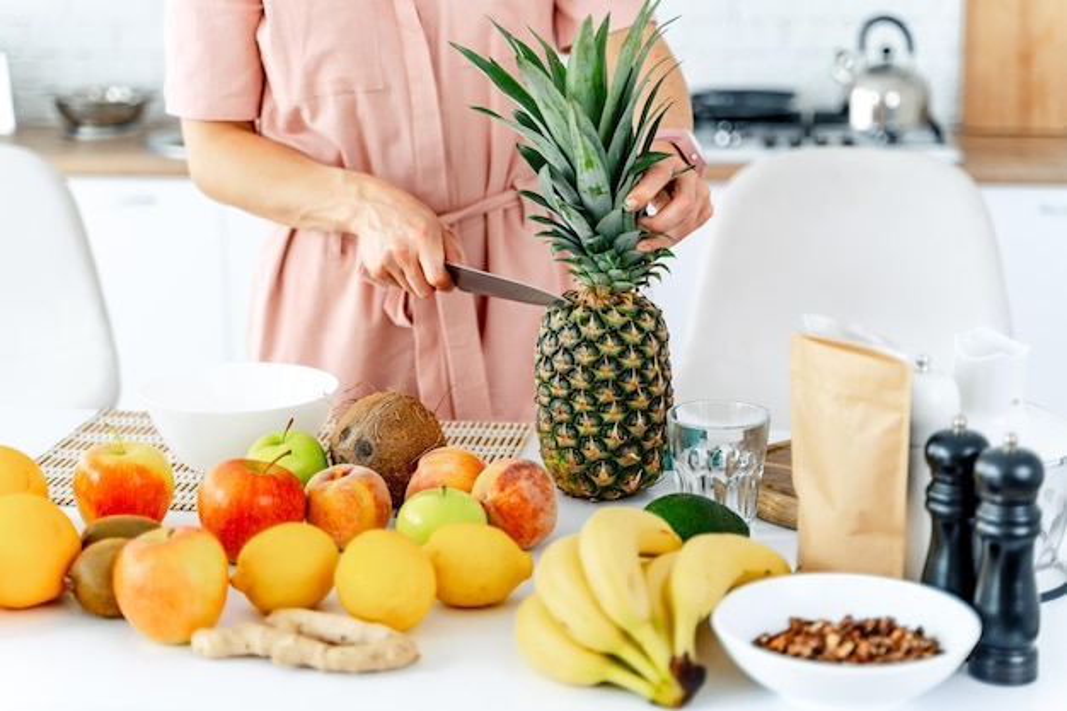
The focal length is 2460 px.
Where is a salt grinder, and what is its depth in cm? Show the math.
Location: (1008, 565)
Opposite edges: (1006, 684), (1009, 433)
Apparent span = √((1009 − 1006)² + (684 − 433)²) = 251 px
Physical span ≈ 17.3 cm
Distance = focal length × physical span ÷ apparent span = 2460 × 17.3 ÷ 251 = 169.6 cm
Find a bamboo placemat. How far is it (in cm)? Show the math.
Location: (188, 478)
Opposite edges: (38, 457), (529, 433)
Apparent span = √((529 − 38)² + (457 − 433)²) = 492 px
Physical span ≈ 46.6 cm
Distance = focal length × physical span ÷ apparent span = 2460 × 46.6 ÷ 492 = 233.0 cm
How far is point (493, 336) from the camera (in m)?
2.62
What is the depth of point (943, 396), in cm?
174.0
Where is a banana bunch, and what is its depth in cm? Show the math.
Location: (631, 601)
Opposite edges: (519, 641), (774, 553)
Apparent span = √((774 − 519)² + (641 − 553)²) = 270 px
Physical span ≈ 18.9 cm
Distance = focal length × physical span ÷ apparent span = 2460 × 18.9 ÷ 270 = 172.2 cm
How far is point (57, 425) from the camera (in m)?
2.40
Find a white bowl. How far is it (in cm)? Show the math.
Location: (234, 406)
Opposite edges: (152, 420), (336, 391)
Apparent span = √((336 − 152)² + (420 − 391)²) = 186 px
Physical span ≈ 17.4 cm
Distance = focal length × physical span ÷ apparent span = 2460 × 17.4 ÷ 186 = 230.1 cm
